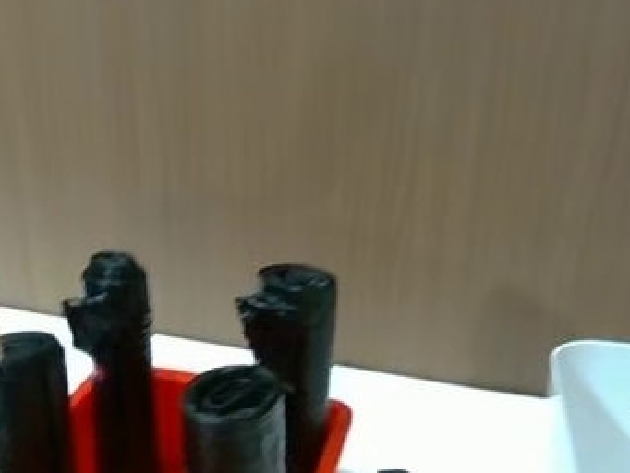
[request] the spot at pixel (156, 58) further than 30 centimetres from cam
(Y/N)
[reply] Y
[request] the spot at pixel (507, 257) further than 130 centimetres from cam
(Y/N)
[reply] N
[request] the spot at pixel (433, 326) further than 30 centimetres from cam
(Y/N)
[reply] Y
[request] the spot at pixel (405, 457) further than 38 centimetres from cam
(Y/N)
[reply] Y
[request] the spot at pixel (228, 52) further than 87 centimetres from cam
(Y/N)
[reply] N
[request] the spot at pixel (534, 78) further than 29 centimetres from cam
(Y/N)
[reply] Y
